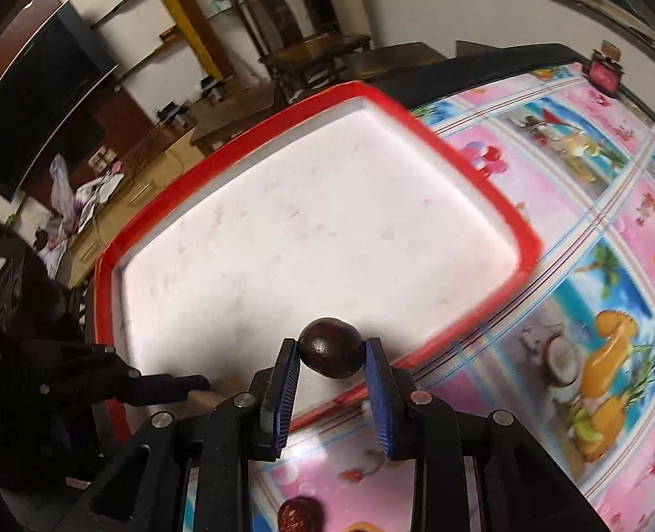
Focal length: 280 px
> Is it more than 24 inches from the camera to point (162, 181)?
Yep
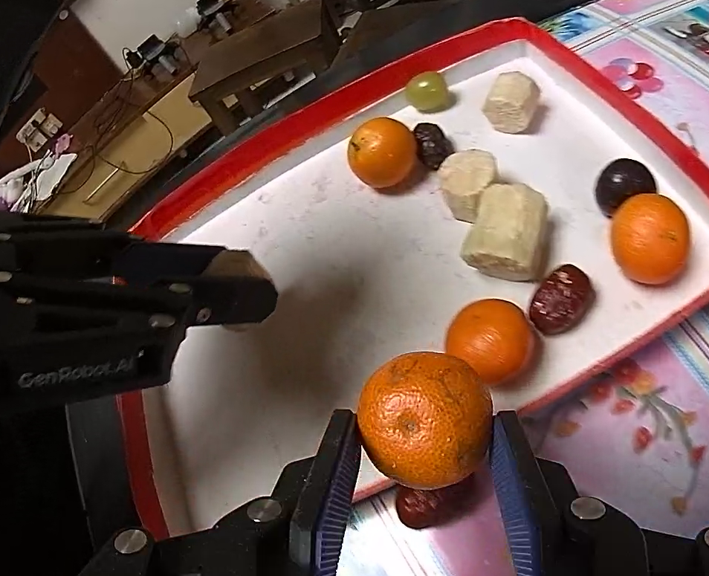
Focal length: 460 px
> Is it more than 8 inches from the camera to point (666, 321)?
Nope
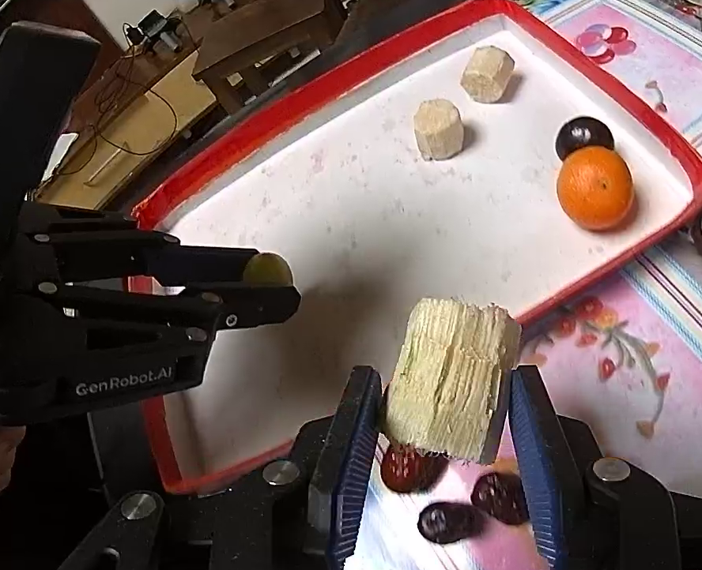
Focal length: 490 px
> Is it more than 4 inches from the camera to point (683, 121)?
Yep
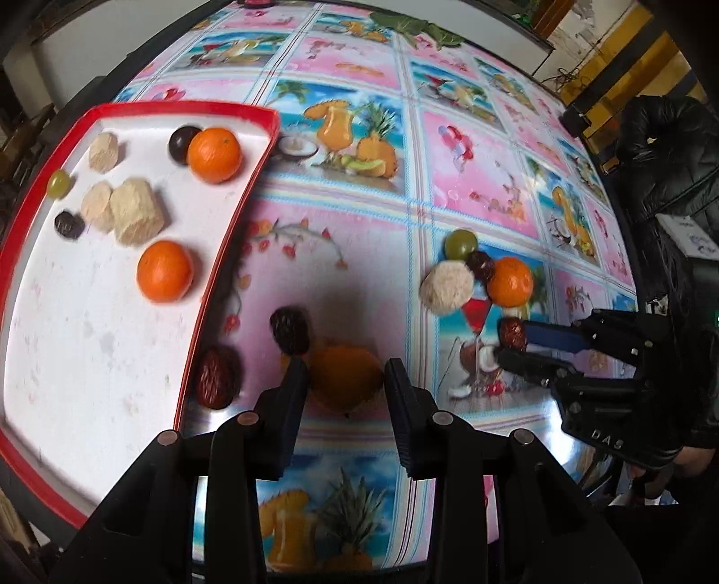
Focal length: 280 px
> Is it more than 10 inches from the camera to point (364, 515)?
Nope
